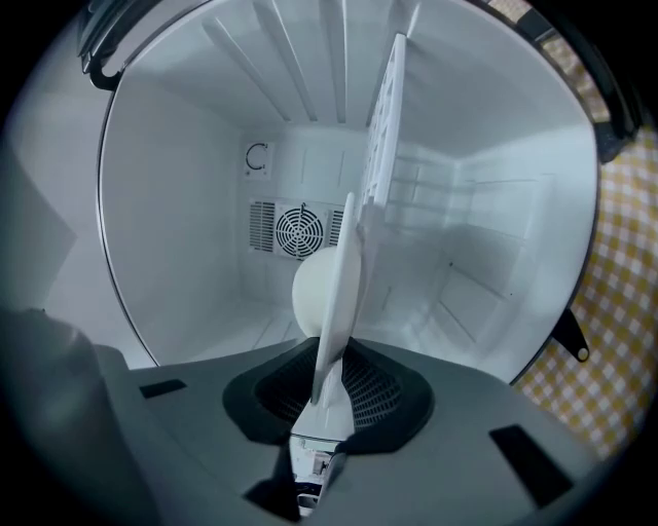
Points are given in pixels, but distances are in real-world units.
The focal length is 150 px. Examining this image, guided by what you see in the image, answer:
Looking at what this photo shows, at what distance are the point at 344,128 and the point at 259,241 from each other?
9.21 inches

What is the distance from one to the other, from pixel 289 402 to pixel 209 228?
25.3cm

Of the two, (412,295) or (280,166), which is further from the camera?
(412,295)

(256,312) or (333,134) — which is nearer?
(333,134)

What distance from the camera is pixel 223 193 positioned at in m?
0.215

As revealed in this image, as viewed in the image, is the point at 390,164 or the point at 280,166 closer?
the point at 390,164

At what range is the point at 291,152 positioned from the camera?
8.35 inches

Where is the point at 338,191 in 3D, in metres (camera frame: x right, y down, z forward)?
(0.014, -0.111, 0.228)

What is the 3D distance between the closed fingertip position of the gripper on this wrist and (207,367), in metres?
0.073

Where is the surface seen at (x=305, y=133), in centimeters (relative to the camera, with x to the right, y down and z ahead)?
(-3.7, -20.2, 19.9)

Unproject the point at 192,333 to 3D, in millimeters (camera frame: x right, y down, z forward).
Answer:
(-219, 112, 190)

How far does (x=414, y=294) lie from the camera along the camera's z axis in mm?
271

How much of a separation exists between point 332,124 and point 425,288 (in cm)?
31.2

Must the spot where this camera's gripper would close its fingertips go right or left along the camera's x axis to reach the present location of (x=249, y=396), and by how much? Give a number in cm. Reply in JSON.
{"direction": "left", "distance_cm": 2.1}

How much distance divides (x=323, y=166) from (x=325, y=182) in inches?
0.96

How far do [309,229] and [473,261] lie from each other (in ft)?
0.801

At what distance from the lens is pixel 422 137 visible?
16.4cm

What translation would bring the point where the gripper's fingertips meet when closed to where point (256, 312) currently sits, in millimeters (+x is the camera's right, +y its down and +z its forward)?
(-143, 48, 188)

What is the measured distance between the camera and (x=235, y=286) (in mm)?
296

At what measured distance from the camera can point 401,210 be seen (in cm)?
22.7

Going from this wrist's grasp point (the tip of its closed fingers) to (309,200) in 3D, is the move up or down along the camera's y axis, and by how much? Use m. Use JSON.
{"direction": "up", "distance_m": 0.153}

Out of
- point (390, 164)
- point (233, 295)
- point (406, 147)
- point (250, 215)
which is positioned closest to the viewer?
point (390, 164)

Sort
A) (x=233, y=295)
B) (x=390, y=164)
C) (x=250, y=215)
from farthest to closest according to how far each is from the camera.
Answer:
(x=233, y=295)
(x=250, y=215)
(x=390, y=164)

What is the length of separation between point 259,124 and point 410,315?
435mm

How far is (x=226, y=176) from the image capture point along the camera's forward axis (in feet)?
0.681

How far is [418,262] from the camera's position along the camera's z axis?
251mm

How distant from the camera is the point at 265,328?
26.5 centimetres
